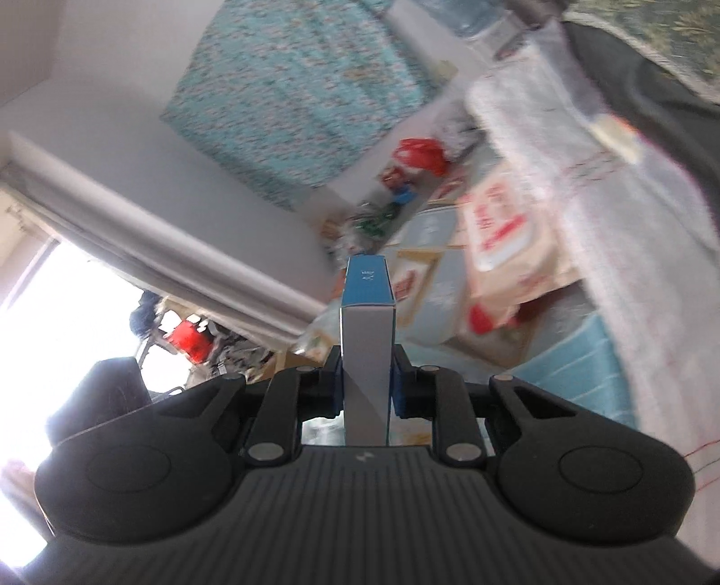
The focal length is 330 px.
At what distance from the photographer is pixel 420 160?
1.568 meters

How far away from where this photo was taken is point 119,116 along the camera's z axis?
1596 mm

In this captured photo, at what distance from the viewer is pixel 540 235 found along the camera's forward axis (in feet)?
0.860

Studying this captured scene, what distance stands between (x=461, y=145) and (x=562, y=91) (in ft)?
4.317

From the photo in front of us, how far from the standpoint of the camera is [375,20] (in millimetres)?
1198

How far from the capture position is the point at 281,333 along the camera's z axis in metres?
1.972

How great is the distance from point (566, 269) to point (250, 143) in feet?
6.350

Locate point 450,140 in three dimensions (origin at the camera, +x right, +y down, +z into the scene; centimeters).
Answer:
(41.0, -67.9, 150.0)

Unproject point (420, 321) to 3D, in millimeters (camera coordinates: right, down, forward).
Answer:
(75, 58, 461)

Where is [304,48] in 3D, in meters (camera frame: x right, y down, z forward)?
(-0.301, -1.129, 1.341)

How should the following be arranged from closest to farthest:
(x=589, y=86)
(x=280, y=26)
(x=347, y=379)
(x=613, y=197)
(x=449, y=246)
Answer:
(x=347, y=379)
(x=613, y=197)
(x=589, y=86)
(x=449, y=246)
(x=280, y=26)

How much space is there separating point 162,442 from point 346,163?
6.176 ft

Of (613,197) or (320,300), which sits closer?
(613,197)

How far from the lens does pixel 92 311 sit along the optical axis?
240.3 cm

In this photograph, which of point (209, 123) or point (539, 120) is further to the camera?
point (209, 123)

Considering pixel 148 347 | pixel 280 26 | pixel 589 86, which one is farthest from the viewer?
pixel 148 347

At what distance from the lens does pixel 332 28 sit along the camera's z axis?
124.8cm

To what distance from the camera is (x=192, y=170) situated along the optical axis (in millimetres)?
1809

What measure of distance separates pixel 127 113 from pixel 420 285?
7.677ft

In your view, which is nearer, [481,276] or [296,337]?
[481,276]

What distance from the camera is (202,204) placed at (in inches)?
69.35

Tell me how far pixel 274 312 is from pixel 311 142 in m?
0.992

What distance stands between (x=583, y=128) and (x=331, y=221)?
191.7 centimetres
